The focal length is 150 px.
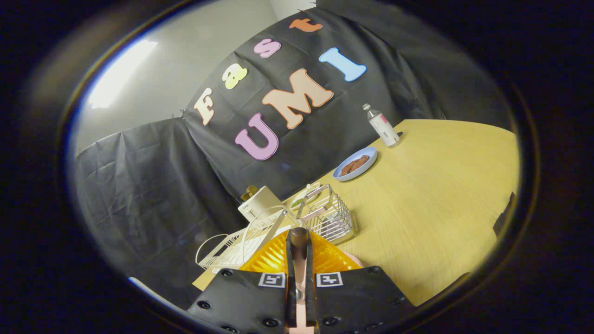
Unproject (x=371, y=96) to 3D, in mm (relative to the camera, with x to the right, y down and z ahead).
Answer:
(370, -466, 644)

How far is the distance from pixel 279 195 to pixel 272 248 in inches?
38.80

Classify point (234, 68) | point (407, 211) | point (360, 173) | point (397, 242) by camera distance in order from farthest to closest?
point (234, 68) → point (360, 173) → point (407, 211) → point (397, 242)

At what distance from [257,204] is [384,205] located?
1.626 ft

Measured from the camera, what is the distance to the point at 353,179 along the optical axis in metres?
0.477

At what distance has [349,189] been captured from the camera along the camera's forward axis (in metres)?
0.440

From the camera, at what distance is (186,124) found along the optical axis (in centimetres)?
105.8

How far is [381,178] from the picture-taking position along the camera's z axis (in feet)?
1.184

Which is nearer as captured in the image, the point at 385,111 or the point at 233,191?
the point at 385,111

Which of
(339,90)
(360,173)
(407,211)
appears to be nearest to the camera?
(407,211)

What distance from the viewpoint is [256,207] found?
1.997ft

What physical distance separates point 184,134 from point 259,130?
778 millimetres

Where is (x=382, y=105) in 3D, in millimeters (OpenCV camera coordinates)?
(424, -400, 635)

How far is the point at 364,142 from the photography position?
2.492 feet

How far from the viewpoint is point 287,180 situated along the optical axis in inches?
40.06

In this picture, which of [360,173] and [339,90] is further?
[339,90]

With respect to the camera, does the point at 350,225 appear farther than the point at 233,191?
No

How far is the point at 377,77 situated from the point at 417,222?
81.3 cm

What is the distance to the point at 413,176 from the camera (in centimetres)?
26.5

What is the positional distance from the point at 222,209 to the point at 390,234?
106.8 centimetres

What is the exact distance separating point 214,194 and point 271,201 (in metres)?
0.587

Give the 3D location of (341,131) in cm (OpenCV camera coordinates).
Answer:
(22.5, -26.7, 80.1)

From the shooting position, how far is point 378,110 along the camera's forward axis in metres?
0.656
